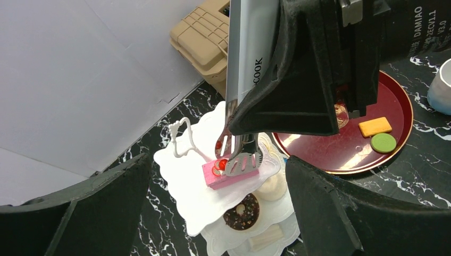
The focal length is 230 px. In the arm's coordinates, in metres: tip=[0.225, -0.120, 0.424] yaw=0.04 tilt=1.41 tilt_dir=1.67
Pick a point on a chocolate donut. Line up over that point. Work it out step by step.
Chocolate donut: pixel (240, 217)
Where the gripper would land: (280, 220)
Gap right in the image ~ -0.063 m
Gap up in the image ~ 0.007 m
Image right, in the arm's axes = (cos(yaw), sin(yaw)) = (cos(0.04), sin(0.04)) = (0.999, 0.040)
Image up, in the arm's axes = (-sin(yaw), cos(yaw)) = (-0.040, 0.999)
Move = gap right * image right + gap up * image up = -0.063 * (0.999, 0.040) + 0.007 * (-0.040, 0.999) = (-0.063, 0.004) m
New position = tip + move = (0.225, -0.120) + (-0.063, 0.004) = (0.162, -0.116) m
Distance to move = sqrt((-0.063)**2 + 0.004**2) = 0.063 m
Lined up before the move (within 0.02 m)? 0.063 >= 0.02, so no
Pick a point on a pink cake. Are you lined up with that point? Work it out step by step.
Pink cake: pixel (216, 181)
Where the gripper would land: (280, 220)
Gap right in the image ~ -0.056 m
Gap up in the image ~ 0.030 m
Image right, in the arm's axes = (cos(yaw), sin(yaw)) = (cos(0.04), sin(0.04)) = (0.999, 0.040)
Image up, in the arm's axes = (-sin(yaw), cos(yaw)) = (-0.040, 0.999)
Move = gap right * image right + gap up * image up = -0.056 * (0.999, 0.040) + 0.030 * (-0.040, 0.999) = (-0.057, 0.028) m
New position = tip + move = (0.225, -0.120) + (-0.057, 0.028) = (0.168, -0.092) m
Distance to move = sqrt((-0.057)**2 + 0.028**2) = 0.064 m
Lined up (within 0.02 m)? 0.064 >= 0.02, so no
